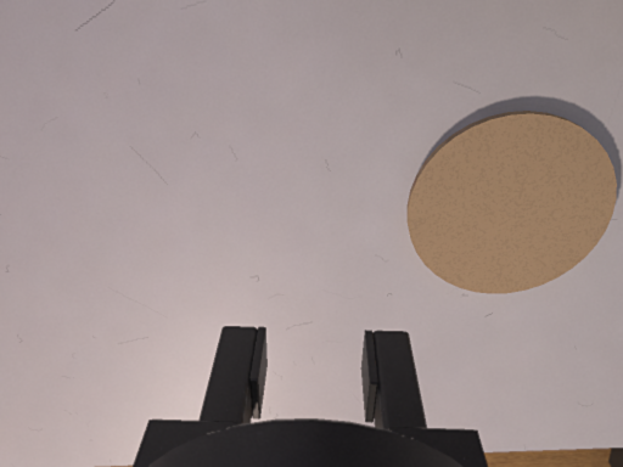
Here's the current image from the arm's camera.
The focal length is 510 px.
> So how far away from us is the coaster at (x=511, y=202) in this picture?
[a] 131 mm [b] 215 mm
b
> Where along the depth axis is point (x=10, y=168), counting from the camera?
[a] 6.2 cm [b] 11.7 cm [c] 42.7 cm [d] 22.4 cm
d
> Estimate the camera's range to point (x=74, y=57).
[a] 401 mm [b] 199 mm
b
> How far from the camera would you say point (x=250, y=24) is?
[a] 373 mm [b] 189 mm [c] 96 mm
b
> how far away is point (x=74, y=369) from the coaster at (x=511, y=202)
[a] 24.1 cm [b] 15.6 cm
a
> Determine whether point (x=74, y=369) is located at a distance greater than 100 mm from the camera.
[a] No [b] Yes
b
